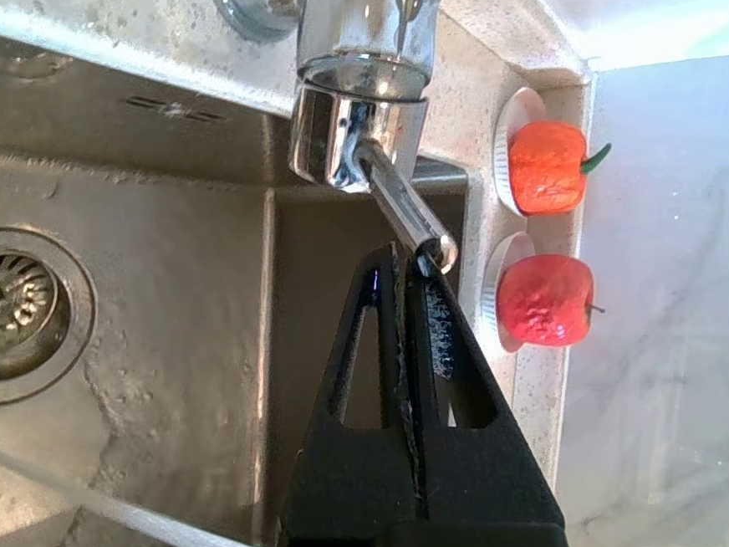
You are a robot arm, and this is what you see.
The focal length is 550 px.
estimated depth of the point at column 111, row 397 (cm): 42.1
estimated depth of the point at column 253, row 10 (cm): 21.9
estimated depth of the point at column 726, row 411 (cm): 45.3
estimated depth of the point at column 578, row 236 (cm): 50.8
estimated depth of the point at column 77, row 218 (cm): 40.1
